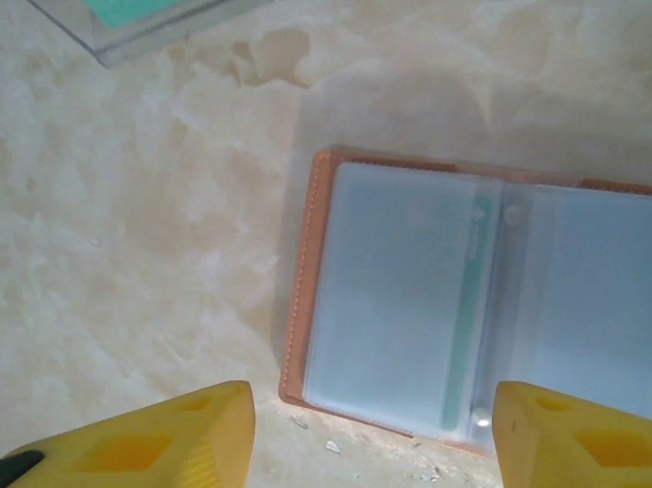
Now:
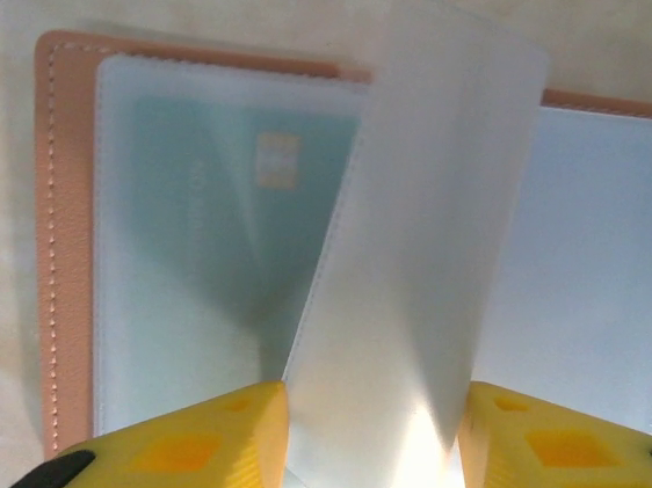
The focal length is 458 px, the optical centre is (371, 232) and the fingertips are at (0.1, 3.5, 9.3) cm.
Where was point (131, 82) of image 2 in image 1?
[350, 176]
